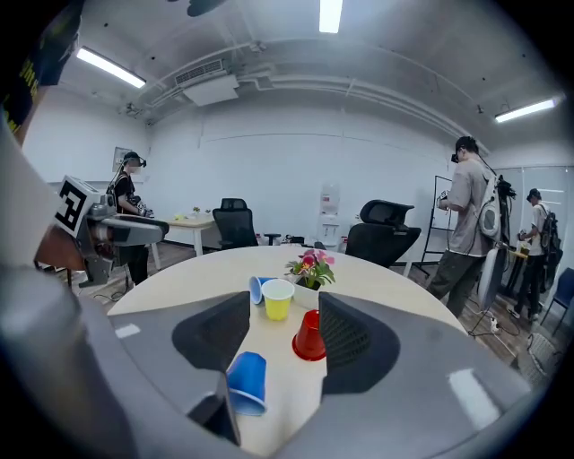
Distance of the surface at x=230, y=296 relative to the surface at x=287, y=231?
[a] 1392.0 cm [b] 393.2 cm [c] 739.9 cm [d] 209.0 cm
d
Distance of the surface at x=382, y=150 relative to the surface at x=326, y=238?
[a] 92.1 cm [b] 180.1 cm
b
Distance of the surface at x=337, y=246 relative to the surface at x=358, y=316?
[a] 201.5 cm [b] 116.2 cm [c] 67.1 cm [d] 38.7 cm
a
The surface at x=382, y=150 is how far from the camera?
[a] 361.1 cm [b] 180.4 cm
b
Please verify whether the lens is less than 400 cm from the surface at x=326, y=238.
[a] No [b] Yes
b
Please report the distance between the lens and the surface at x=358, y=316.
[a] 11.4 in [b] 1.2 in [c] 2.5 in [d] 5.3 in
c
